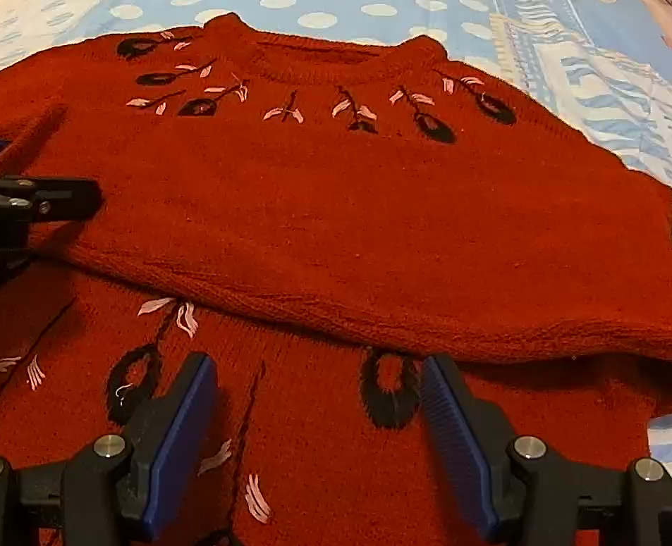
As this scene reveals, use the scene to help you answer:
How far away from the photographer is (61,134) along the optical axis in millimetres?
195

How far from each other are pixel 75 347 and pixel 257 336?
65 mm

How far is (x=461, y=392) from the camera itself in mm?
97

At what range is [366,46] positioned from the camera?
0.270 m

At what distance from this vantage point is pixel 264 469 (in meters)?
0.112

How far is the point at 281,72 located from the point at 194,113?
63 millimetres

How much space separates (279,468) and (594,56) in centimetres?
44.6

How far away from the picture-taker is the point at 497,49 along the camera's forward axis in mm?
303

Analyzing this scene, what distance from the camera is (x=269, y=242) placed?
0.531ft

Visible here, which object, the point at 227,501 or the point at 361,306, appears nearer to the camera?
the point at 227,501

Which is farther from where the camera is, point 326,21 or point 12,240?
point 326,21

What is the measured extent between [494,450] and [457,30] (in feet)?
1.119

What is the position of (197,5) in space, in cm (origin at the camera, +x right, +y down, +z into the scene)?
(-12.0, -23.4, 31.4)

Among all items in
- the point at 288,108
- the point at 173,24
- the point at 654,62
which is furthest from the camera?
the point at 654,62

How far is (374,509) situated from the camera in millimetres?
108

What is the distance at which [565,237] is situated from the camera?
16.5 centimetres

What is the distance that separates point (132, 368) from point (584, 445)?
0.497ft

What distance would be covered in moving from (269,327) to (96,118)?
163 millimetres

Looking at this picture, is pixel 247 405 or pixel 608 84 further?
pixel 608 84

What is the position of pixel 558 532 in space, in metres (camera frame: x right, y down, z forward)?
(0.037, 0.043, 0.055)

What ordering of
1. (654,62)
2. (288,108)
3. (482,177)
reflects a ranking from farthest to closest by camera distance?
(654,62) > (288,108) > (482,177)

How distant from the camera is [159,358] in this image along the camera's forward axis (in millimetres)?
132

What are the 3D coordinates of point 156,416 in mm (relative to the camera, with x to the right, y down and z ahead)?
(-39, 32, 86)
